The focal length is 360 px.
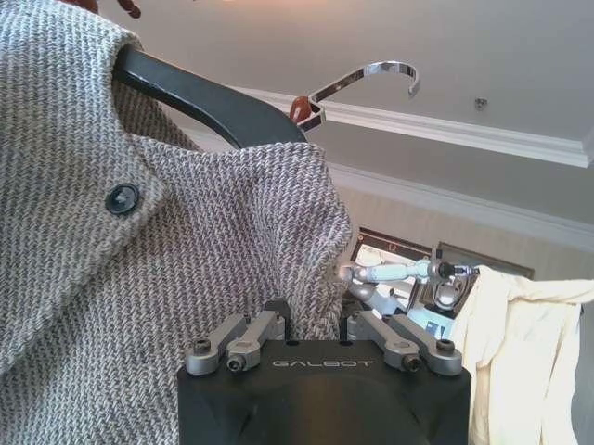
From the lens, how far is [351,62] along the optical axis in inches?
99.77

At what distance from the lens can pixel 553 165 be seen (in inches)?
99.03

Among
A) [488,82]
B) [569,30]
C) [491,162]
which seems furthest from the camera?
[491,162]

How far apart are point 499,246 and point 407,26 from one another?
2.206 meters

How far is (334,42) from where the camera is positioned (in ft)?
7.905

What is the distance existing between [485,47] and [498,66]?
0.512 ft

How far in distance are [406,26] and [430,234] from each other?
2053mm

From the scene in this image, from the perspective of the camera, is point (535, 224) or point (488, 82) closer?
point (488, 82)

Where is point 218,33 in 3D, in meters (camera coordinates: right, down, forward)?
(-0.582, -1.505, 2.832)

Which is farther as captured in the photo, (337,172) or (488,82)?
(337,172)

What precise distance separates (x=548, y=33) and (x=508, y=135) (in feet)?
3.019

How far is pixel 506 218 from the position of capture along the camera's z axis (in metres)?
3.360

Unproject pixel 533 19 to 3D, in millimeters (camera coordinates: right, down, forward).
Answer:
(1145, -987, 1719)

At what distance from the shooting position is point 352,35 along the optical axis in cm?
229.2

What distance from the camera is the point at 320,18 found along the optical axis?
7.386ft

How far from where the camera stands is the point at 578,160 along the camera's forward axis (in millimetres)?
2398

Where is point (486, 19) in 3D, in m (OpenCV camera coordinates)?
(0.973, -1.039, 1.809)

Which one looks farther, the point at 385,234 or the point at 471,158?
the point at 385,234

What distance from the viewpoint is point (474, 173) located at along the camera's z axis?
10.023ft

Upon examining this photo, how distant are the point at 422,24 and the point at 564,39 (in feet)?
2.234

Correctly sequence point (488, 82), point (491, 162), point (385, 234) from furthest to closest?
point (385, 234)
point (491, 162)
point (488, 82)

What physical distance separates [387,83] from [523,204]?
5.607 feet

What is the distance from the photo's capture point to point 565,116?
86.99 inches
